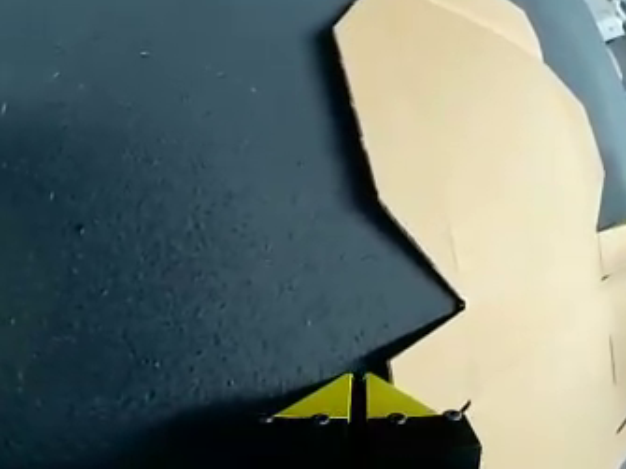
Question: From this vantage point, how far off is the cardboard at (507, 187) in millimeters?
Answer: ~165 mm

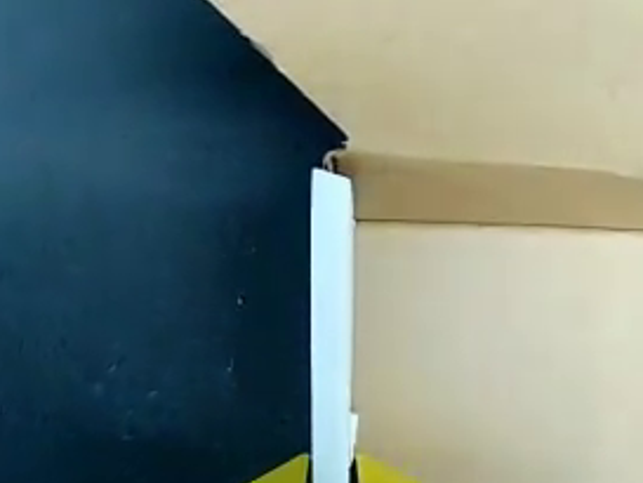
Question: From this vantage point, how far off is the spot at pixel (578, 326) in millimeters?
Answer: ~112 mm

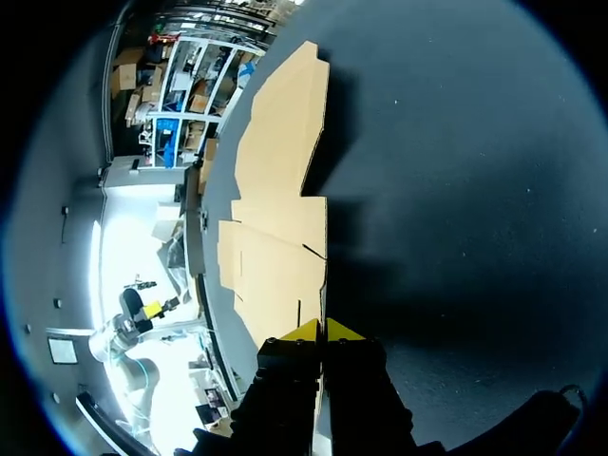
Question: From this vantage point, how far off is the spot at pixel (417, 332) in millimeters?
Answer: ~98 mm

